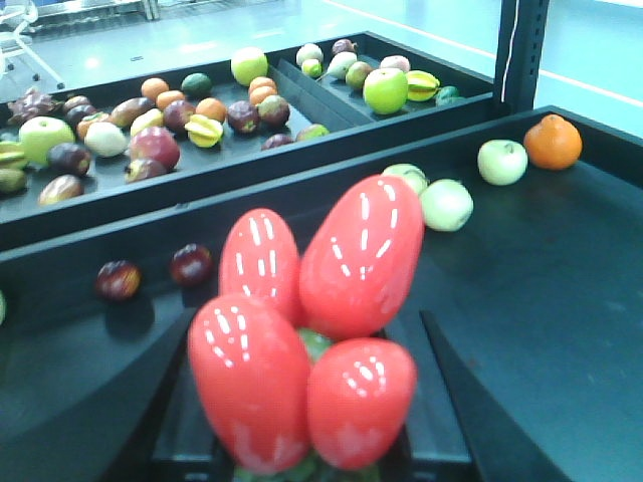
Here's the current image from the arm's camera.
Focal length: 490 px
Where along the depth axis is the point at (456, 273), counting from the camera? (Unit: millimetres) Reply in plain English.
Around 722 mm.
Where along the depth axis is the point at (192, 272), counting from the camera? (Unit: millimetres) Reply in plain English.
Around 727 mm.
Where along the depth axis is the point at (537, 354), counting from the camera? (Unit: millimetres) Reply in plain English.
Around 584 mm.
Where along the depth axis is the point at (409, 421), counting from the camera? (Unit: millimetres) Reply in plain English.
Around 84 mm.
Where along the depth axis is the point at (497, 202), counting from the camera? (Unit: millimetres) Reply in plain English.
Around 867 mm.
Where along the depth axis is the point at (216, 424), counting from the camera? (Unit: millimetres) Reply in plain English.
Around 86 mm.
